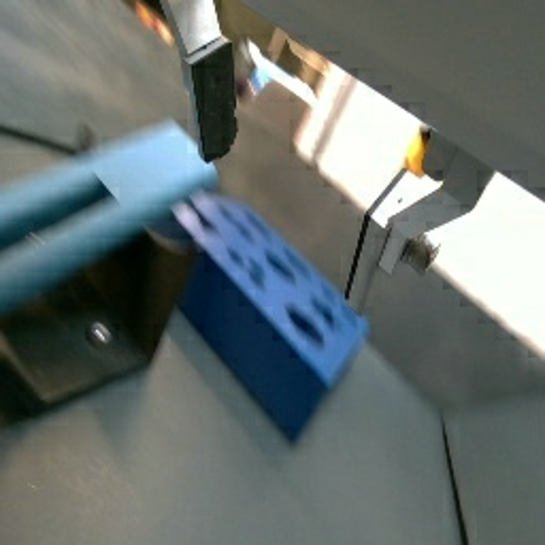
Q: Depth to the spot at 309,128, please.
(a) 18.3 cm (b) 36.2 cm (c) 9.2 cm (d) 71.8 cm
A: (d) 71.8 cm
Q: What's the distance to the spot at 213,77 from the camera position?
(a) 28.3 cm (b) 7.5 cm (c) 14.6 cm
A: (c) 14.6 cm
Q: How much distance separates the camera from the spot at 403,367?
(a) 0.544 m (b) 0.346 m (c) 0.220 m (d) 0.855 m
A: (a) 0.544 m
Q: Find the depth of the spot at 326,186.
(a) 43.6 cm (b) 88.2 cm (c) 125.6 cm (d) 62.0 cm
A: (d) 62.0 cm
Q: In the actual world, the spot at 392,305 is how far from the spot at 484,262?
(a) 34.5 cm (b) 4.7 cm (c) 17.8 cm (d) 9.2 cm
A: (c) 17.8 cm
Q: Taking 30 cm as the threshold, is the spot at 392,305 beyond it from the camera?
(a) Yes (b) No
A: (a) Yes
